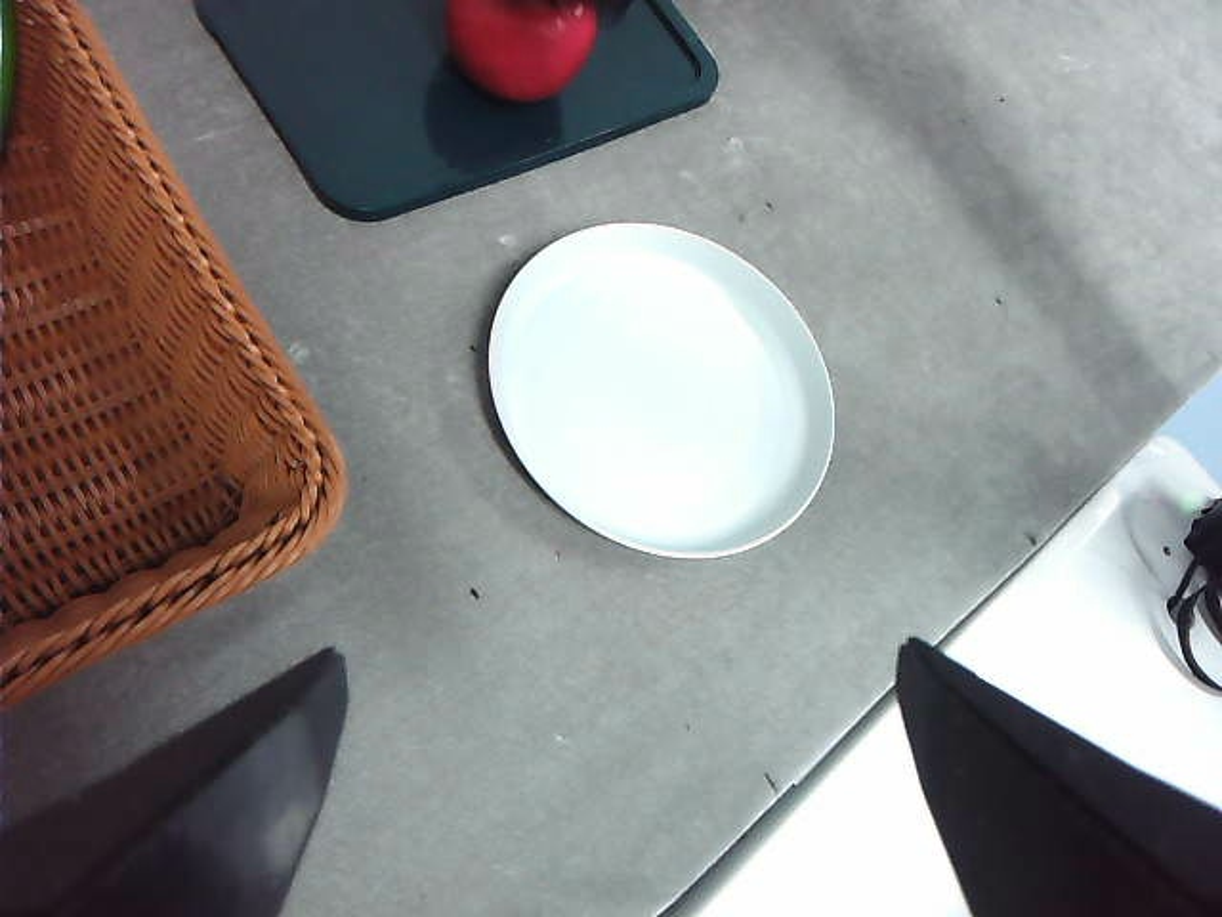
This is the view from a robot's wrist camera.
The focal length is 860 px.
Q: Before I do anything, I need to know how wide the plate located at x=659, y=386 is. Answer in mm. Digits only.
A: 190
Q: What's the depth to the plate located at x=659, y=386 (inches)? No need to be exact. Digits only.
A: 18
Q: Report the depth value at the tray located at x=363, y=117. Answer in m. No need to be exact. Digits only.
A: 0.46
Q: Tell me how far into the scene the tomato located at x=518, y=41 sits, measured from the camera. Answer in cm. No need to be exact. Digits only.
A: 45
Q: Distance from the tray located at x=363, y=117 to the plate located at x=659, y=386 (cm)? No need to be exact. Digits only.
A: 21
